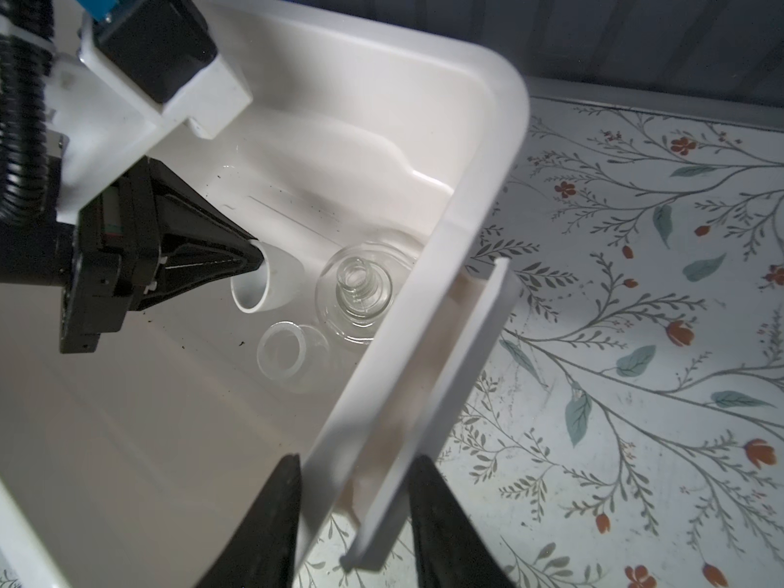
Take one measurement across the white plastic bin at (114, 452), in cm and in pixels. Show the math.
Actual size: about 24.2 cm
Edge pixels: (2, 548), (485, 49)
Size in the image = sqrt((485 - 2)^2 + (548 - 49)^2) = 694 px
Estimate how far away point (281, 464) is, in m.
0.087
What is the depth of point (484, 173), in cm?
11.2
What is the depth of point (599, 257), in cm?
25.6
